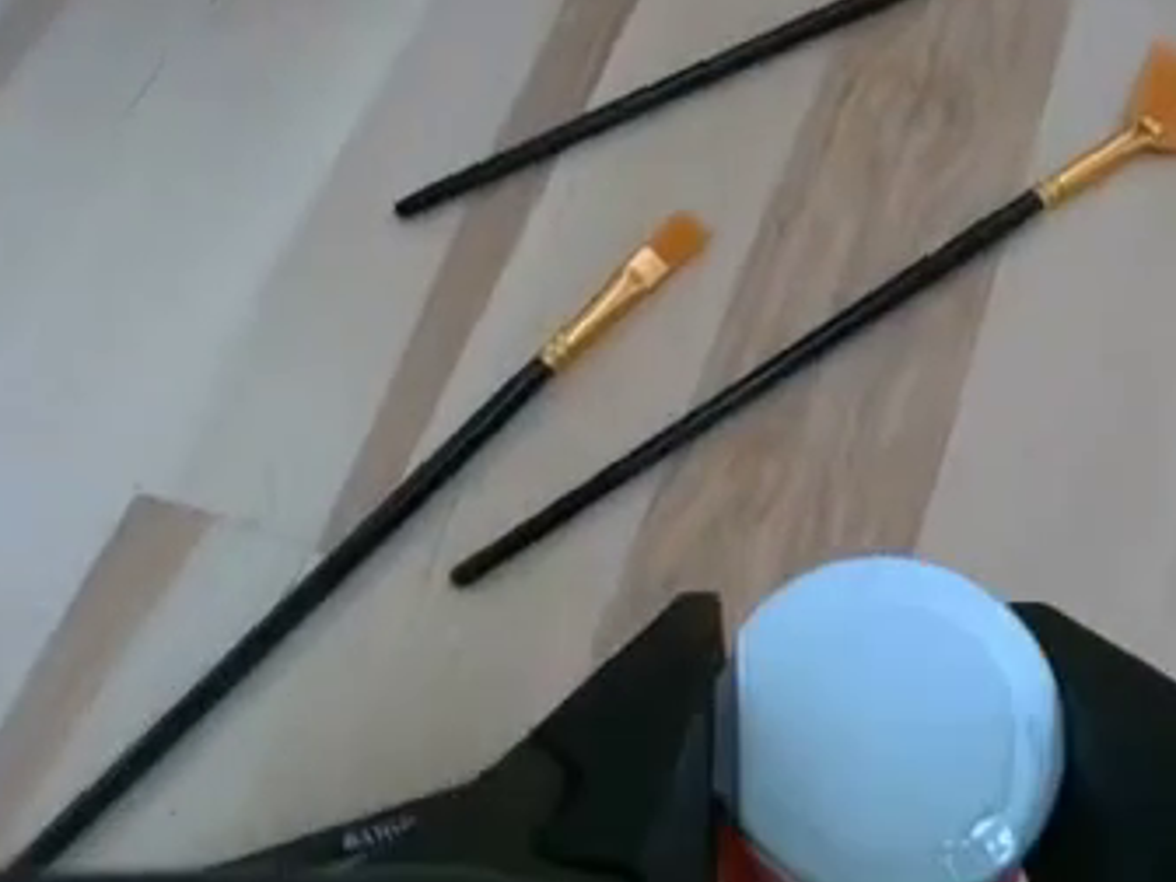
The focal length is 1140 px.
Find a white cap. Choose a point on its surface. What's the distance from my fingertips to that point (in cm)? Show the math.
Where the fingertips would meet: pixel (871, 646), depth: about 10.9 cm
White cap: pixel (894, 680), depth: about 8.6 cm
Forward = object depth - fingertip depth = 8.6 - 10.9 = -2.3 cm
Right of the fingertips: about 0.0 cm
Down from the fingertips: about -0.1 cm
Straight-line distance = sqrt(forward^2 + right^2 + down^2) = sqrt((-2.3)^2 + 0.0^2 + (-0.1)^2) = 2.3 cm
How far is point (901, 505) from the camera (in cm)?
19.8
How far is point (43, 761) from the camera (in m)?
0.182
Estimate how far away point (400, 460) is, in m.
0.203
